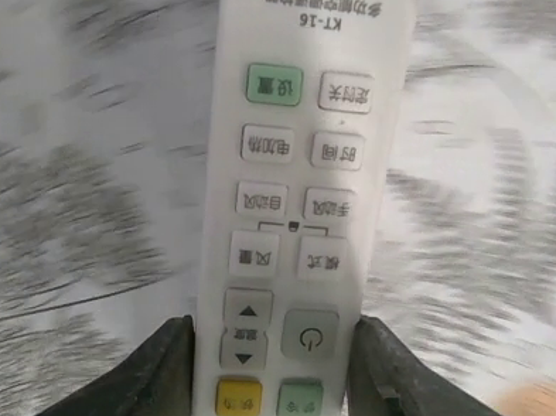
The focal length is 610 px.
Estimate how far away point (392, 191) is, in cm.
18.0
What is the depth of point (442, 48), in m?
0.164
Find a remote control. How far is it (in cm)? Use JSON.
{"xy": [303, 163], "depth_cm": 11.7}
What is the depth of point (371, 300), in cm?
19.5
